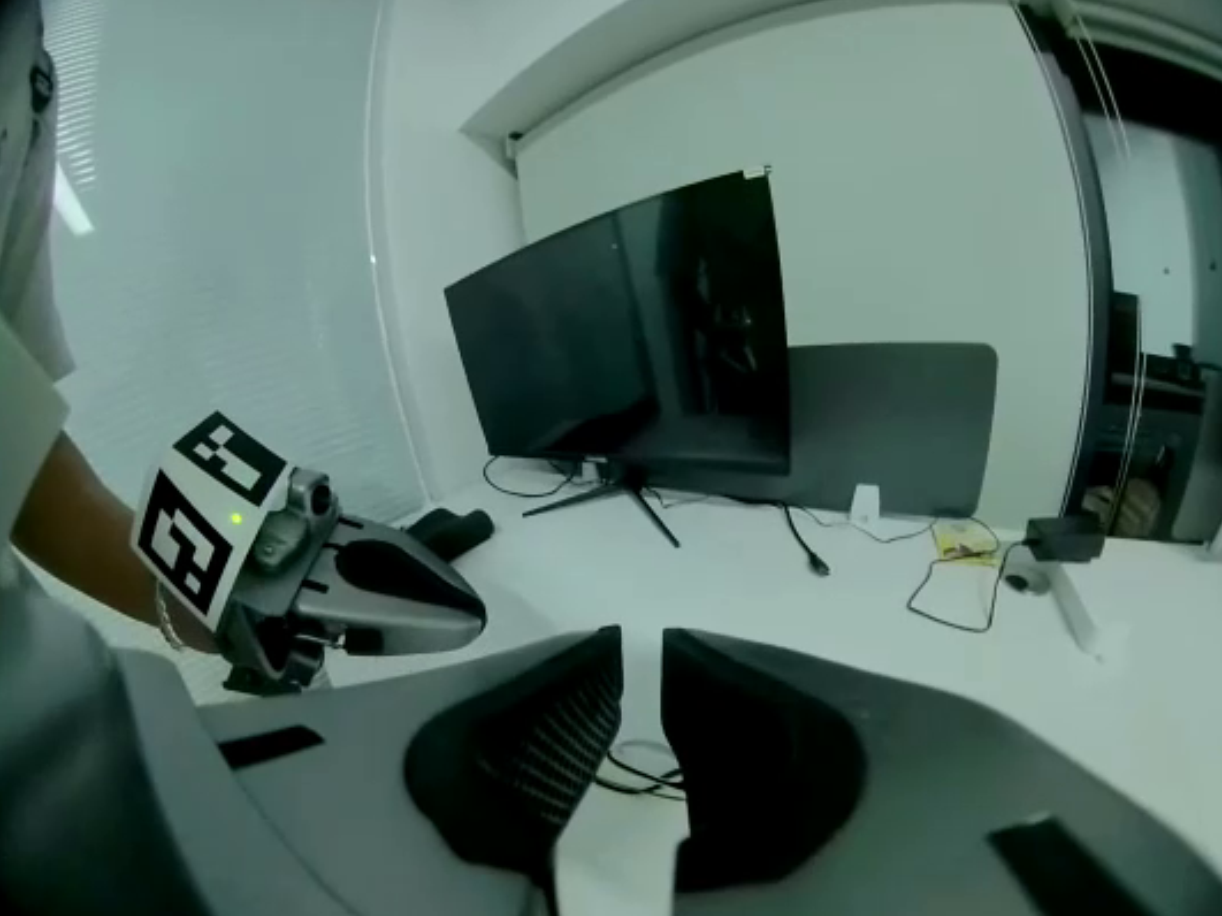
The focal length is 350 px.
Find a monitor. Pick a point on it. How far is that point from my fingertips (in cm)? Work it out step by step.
Where the fingertips would meet: pixel (616, 621), depth: about 10.7 cm
Monitor: pixel (624, 339), depth: about 47.9 cm
Ahead = object depth - fingertip depth = 47.9 - 10.7 = 37.2 cm
Right of the fingertips: about -1.2 cm
Down from the fingertips: about -21.9 cm
Distance = sqrt(ahead^2 + right^2 + down^2) = sqrt(37.2^2 + (-1.2)^2 + (-21.9)^2) = 43.2 cm
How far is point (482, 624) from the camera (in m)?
0.188
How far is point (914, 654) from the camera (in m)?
0.249
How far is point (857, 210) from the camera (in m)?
0.506
